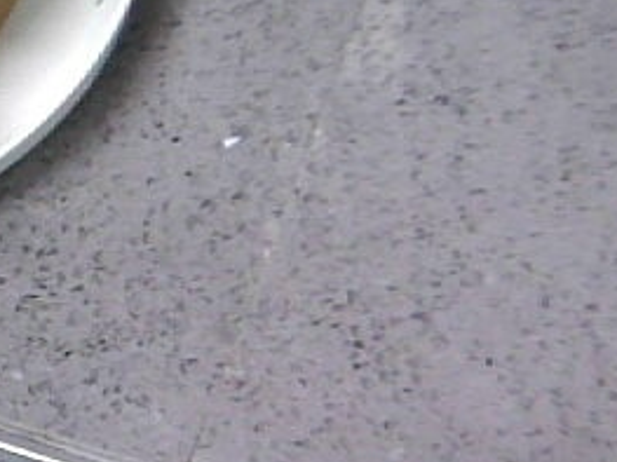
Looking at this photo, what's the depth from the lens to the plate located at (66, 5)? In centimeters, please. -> 31.2 centimeters.
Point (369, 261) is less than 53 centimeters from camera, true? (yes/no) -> Yes.
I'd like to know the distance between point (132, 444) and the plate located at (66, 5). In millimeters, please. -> 118 millimeters.
